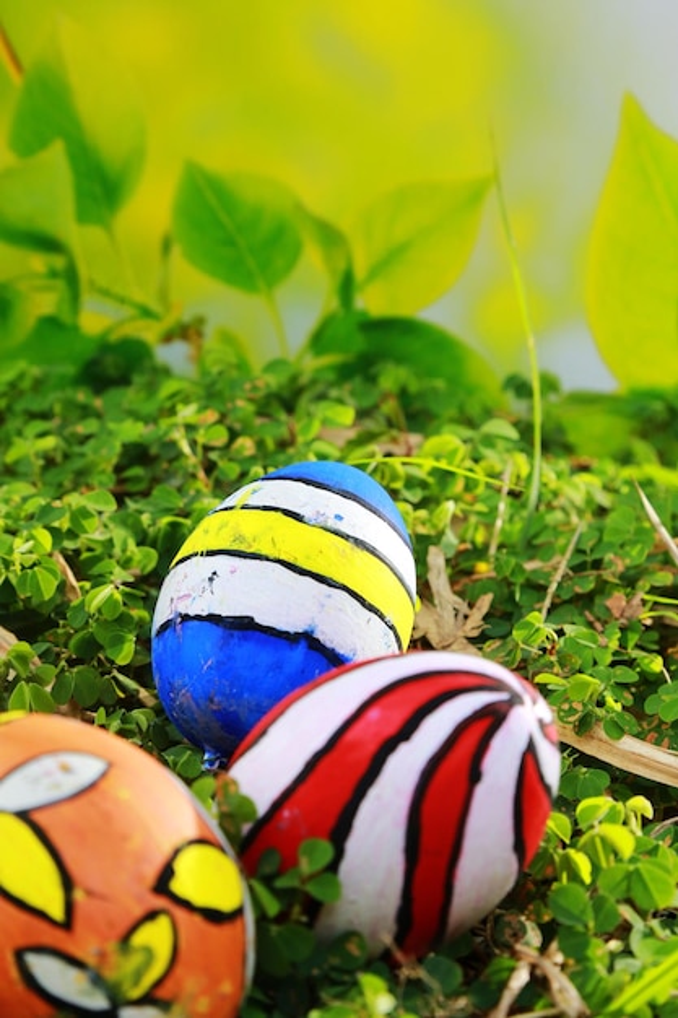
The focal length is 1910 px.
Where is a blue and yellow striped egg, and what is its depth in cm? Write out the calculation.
Location: (278, 599)
Opposite edges: (168, 709), (386, 491)
Apparent size = sqrt((386 - 168)^2 + (709 - 491)^2) = 308 px
True size: about 5.5 cm
Depth = focal length * true size / apparent size = 1910 * 5.5 / 308 = 34.1 cm
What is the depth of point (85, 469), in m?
0.476
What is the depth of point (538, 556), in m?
0.431
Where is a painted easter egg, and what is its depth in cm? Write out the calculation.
Location: (405, 791)
Opposite edges: (259, 810), (558, 768)
Apparent size = sqrt((558 - 259)^2 + (810 - 768)^2) = 302 px
True size: about 4.6 cm
Depth = focal length * true size / apparent size = 1910 * 4.6 / 302 = 29.1 cm
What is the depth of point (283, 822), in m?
0.290
